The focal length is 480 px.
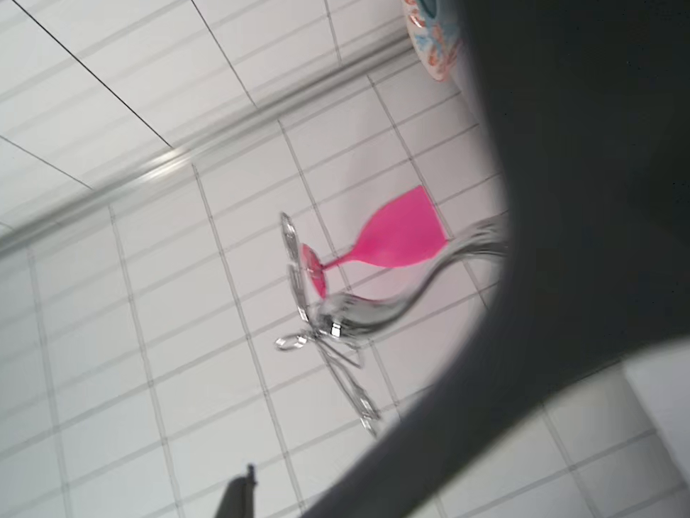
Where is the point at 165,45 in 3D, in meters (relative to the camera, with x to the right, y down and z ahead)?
(-0.239, -0.265, 0.597)

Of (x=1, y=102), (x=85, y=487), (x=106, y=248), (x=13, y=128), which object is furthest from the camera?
(x=106, y=248)

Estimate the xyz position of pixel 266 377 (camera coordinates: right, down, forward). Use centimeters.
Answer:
(-11.8, 16.1, 71.0)

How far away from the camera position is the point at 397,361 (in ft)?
2.243

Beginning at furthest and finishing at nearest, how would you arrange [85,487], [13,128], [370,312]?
[85,487] > [13,128] > [370,312]

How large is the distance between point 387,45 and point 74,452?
783mm

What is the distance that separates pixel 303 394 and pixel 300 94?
449 mm

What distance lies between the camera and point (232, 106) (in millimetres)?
763

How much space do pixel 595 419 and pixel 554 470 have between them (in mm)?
80

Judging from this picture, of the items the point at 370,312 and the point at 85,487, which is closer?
the point at 370,312

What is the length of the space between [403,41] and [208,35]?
33.0cm

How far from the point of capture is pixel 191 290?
2.482 ft

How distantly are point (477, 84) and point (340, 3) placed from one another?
65.4 cm

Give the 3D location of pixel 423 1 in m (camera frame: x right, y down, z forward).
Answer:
(0.079, -0.248, 0.479)

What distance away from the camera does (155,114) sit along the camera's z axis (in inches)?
27.75

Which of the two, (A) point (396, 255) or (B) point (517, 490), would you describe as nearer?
(A) point (396, 255)

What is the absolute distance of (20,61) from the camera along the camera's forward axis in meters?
0.529

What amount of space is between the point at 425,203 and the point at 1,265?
2.514 ft

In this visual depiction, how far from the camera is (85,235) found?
80.8cm

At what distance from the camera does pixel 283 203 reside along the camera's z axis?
2.503ft

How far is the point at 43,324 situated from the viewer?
0.785 m

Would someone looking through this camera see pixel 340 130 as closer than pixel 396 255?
No

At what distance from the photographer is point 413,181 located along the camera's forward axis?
73.7 centimetres
